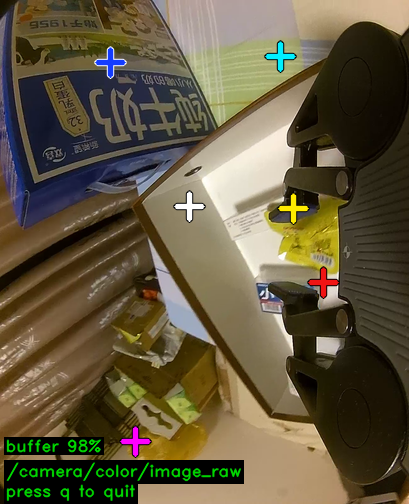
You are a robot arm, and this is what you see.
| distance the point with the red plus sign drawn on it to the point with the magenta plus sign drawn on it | 146.0 centimetres. |
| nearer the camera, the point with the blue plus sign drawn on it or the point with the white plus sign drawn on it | The point with the blue plus sign drawn on it. |
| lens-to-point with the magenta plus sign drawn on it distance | 100.4 centimetres. |
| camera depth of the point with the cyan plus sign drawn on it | 17.4 centimetres. |
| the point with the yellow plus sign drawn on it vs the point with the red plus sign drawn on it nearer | The point with the yellow plus sign drawn on it. |
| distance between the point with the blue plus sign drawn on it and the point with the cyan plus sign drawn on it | 16.7 centimetres. |
